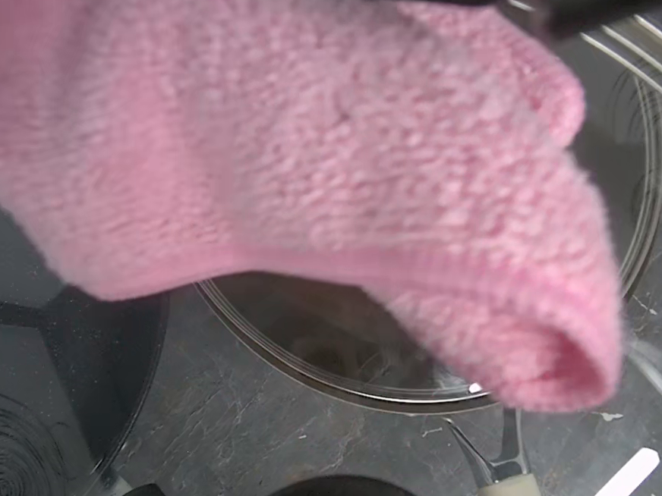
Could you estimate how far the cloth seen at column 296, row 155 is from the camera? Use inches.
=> about 3.2in
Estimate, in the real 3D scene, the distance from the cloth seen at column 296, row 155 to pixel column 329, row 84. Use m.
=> about 0.011m
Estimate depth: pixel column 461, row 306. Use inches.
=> about 3.0in
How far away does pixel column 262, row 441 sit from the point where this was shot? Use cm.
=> about 33.9cm
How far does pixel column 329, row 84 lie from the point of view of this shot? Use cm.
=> about 8.2cm
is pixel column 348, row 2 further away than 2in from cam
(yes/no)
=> yes
